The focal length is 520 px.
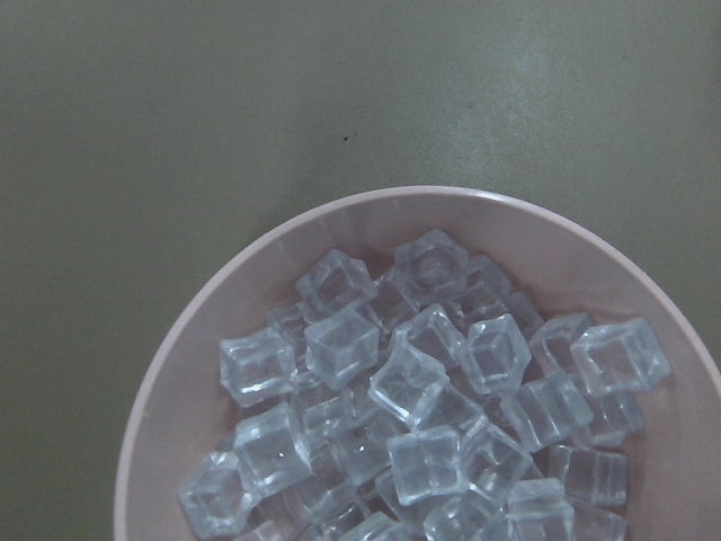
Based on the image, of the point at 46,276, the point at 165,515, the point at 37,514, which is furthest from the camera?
the point at 46,276

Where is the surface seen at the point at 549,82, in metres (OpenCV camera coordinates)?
(0.110, -0.109, 0.305)

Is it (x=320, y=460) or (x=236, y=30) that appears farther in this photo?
(x=236, y=30)

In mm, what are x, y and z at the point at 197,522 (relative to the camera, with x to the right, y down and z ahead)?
(-58, 90, 185)

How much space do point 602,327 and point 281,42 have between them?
9.30 inches

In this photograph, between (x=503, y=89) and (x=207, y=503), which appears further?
(x=503, y=89)

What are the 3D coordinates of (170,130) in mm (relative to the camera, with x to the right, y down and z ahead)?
(-108, -78, 294)

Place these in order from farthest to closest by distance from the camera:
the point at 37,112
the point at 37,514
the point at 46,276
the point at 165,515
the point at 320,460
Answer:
the point at 37,112 → the point at 46,276 → the point at 37,514 → the point at 320,460 → the point at 165,515

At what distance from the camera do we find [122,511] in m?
0.155

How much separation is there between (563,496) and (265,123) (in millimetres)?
235

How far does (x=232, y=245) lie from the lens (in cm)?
28.0

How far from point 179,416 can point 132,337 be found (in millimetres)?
103

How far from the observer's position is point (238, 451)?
0.610 feet

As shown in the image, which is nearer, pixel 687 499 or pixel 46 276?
pixel 687 499

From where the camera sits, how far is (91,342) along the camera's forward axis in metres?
0.267

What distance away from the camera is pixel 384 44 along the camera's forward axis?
1.013ft

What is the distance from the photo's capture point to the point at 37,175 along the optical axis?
0.939 feet

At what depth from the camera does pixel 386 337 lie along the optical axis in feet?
0.697

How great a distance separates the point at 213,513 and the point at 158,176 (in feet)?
0.595

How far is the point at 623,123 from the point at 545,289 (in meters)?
0.149

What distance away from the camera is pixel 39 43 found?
30.4cm

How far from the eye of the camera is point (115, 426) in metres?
0.258

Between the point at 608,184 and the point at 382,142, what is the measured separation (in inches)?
5.09
